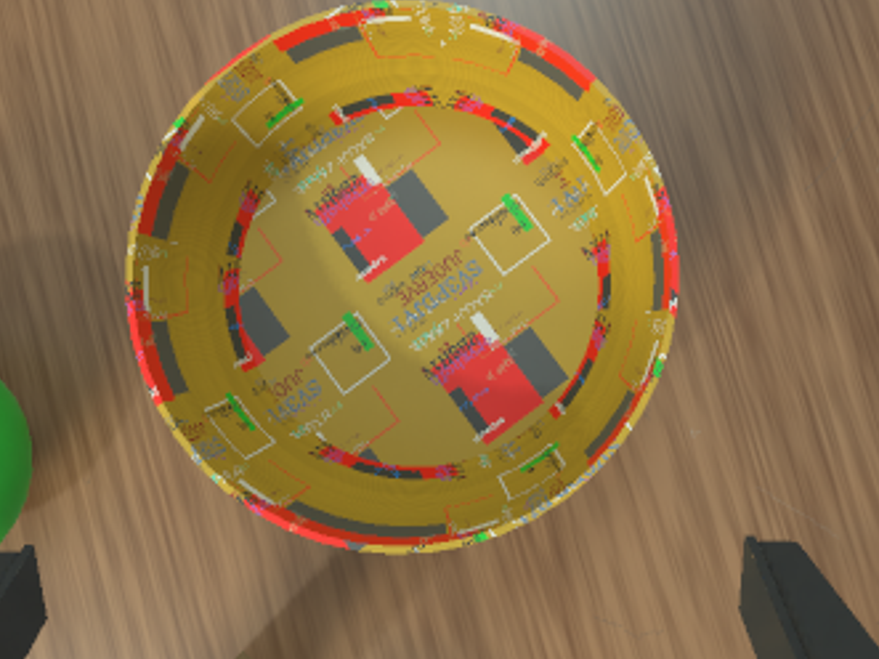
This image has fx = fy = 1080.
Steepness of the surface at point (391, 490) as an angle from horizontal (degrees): 68
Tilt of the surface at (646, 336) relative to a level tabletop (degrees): 81
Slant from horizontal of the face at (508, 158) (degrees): 0
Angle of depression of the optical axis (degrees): 86
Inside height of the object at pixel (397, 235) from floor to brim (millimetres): 52
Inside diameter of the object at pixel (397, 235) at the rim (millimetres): 130
